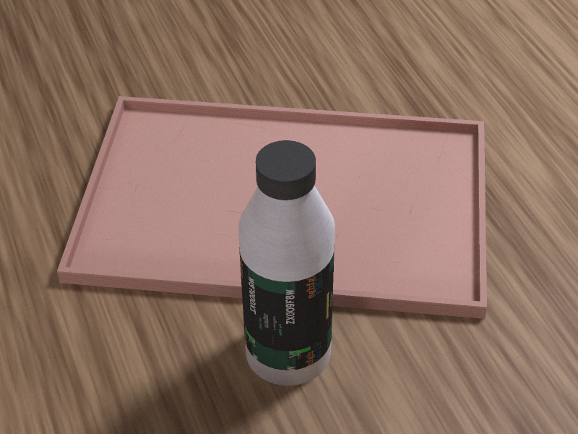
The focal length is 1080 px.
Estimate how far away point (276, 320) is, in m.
0.59
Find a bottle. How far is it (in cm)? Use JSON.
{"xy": [287, 267], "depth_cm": 55.6}
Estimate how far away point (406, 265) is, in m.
0.69
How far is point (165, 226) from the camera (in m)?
0.72
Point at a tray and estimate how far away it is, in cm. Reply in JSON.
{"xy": [206, 179], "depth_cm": 74.8}
